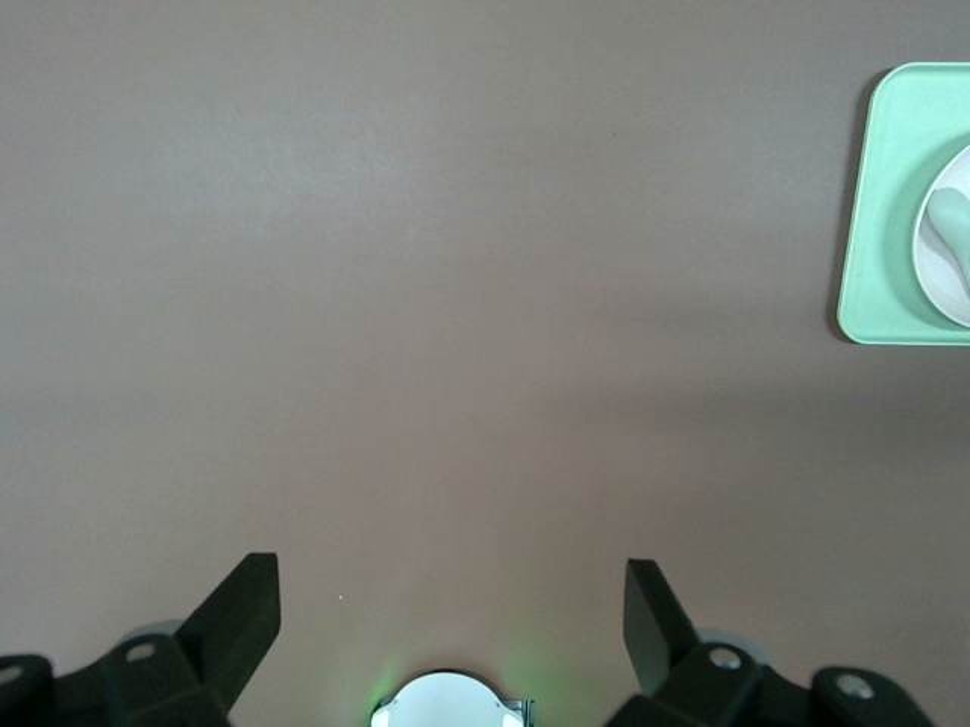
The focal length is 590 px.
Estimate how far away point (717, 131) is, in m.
0.568
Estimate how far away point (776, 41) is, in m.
0.548
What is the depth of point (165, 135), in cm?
58.2
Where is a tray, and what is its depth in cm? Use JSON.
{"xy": [917, 127], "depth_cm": 55.8}
